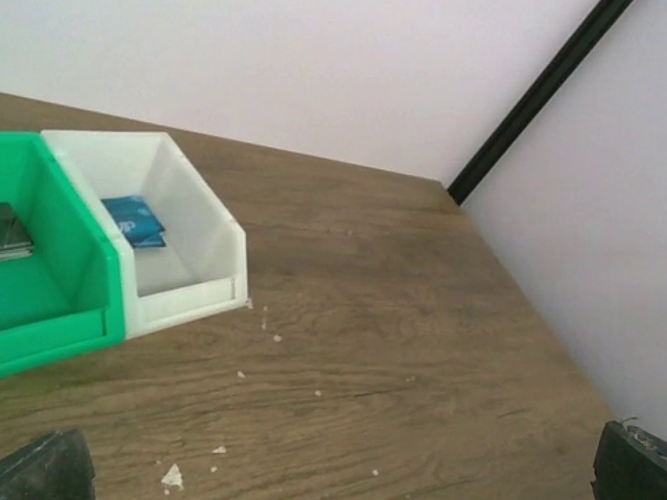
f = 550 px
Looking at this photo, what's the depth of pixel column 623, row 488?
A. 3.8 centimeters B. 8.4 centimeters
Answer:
B
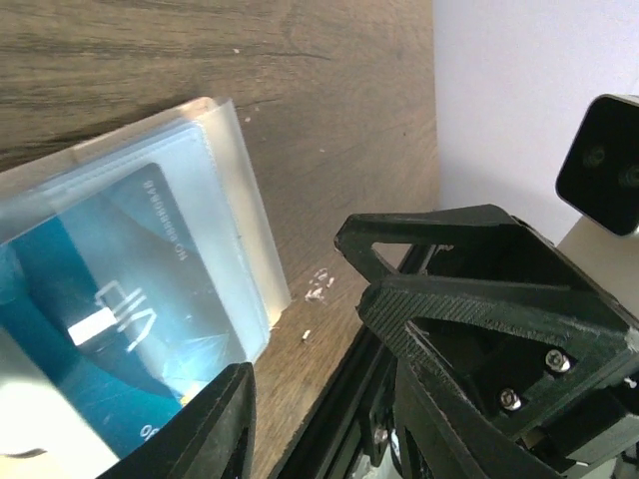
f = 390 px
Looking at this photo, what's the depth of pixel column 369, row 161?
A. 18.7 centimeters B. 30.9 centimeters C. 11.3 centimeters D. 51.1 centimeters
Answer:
B
